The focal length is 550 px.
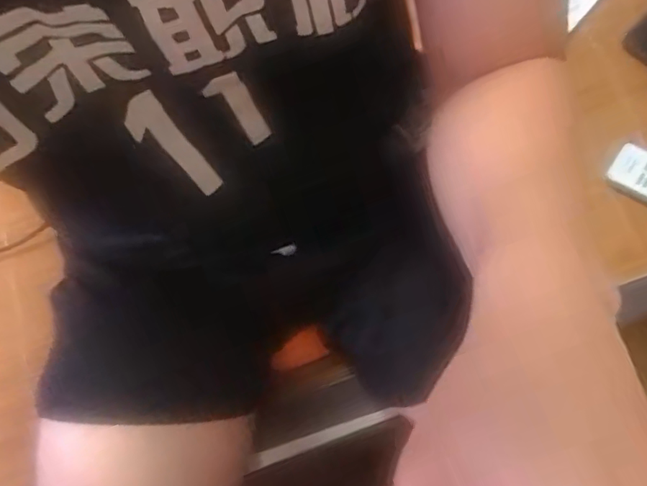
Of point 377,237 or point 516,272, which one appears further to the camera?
point 377,237

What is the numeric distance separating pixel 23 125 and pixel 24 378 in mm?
470

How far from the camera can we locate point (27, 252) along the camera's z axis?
0.73m

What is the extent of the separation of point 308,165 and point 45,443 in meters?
0.33

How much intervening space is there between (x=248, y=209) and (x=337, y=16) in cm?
19.9

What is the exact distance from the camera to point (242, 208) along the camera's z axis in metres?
0.47

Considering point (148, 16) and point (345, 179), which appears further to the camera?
point (345, 179)

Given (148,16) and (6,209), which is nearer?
(148,16)

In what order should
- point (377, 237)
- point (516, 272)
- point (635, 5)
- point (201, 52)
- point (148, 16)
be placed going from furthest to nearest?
point (635, 5) > point (377, 237) > point (201, 52) > point (148, 16) > point (516, 272)

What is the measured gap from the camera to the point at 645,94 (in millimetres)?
713

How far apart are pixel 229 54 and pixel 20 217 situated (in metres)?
0.54

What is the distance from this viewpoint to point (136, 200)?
454 mm

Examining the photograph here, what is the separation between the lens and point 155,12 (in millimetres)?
281

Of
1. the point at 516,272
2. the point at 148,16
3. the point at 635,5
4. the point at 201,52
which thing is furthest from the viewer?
the point at 635,5

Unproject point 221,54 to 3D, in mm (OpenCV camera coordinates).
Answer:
(-57, -106, 325)

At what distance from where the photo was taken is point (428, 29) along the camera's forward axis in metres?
0.33

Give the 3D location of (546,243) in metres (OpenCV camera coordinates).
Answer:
(0.084, 0.000, 0.199)

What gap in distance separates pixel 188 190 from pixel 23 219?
0.39 m

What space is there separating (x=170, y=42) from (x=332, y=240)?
8.17 inches

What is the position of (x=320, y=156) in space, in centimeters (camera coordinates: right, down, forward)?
(-0.1, -6.9, 45.1)

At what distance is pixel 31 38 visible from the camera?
29.1 cm

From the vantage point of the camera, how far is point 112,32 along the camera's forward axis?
295 mm

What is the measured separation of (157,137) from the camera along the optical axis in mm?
376
